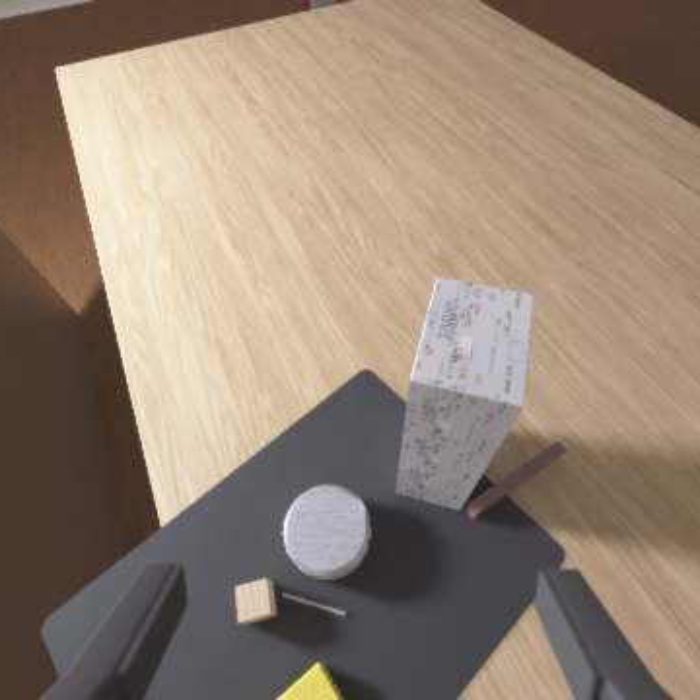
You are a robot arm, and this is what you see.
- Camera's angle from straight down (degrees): 34
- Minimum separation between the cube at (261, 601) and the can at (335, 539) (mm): 27
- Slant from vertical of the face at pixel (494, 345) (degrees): 90
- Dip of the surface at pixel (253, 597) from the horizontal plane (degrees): 0
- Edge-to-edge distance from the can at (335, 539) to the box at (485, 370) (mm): 40
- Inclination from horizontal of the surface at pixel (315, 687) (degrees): 1
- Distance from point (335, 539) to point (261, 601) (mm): 84
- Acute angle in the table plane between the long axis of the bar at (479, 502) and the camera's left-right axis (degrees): 31
